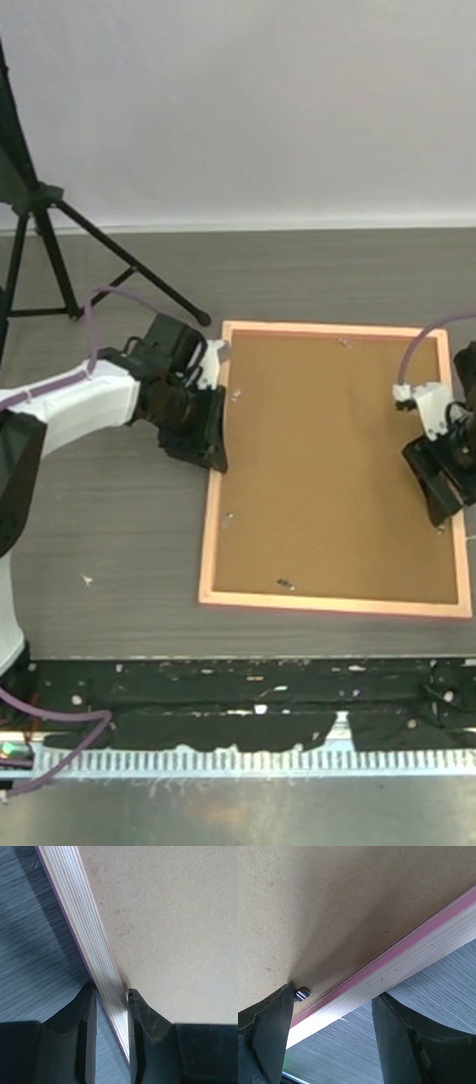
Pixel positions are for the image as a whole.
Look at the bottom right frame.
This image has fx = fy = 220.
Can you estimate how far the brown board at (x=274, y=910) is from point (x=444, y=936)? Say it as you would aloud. Nine centimetres
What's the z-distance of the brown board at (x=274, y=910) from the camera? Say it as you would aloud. Twelve centimetres
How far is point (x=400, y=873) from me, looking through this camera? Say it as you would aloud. Ten centimetres
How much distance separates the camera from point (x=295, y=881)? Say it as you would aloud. Eleven centimetres
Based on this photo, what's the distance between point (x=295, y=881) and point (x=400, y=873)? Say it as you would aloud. Five centimetres
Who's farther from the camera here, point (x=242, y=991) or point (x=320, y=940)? Point (x=242, y=991)
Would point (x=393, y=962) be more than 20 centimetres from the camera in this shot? No
